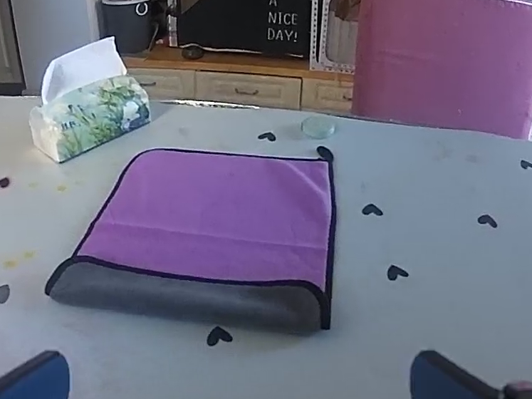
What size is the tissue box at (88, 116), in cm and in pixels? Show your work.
Real span ≈ 19.0 cm
Edge pixels: (34, 141), (144, 91)
Apparent span = √((144 − 34)² + (141 − 91)²) = 121 px
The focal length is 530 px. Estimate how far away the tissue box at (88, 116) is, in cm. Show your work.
Distance from the camera = focal length × real span ÷ apparent span = 530 × 19.0 ÷ 121 = 83.2 cm
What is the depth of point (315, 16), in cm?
212.1
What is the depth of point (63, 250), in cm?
61.6
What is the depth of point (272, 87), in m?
2.35
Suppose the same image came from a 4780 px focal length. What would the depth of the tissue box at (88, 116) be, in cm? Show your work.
Distance from the camera = focal length × real span ÷ apparent span = 4780 × 19.0 ÷ 121 = 750.6 cm
